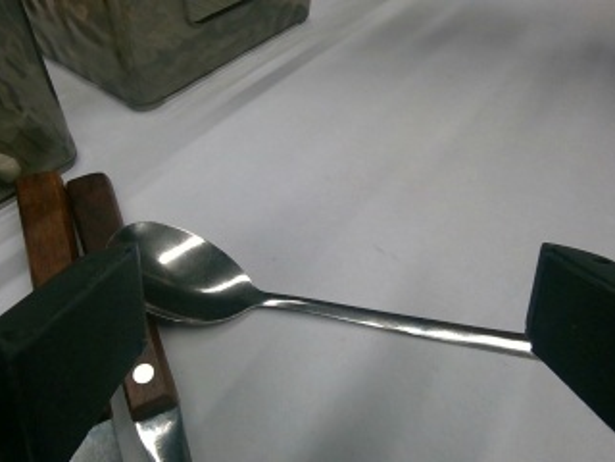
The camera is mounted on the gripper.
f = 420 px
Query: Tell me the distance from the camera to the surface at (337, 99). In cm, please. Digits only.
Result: 23.1
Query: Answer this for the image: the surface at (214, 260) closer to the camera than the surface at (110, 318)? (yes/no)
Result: No
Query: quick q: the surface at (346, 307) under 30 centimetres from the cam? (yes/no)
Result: Yes
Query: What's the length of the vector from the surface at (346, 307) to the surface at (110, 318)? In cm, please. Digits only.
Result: 9.3
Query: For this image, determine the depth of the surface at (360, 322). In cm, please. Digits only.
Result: 14.8
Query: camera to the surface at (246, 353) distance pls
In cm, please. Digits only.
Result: 13.7
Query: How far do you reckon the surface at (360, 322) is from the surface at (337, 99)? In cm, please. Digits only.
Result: 13.4
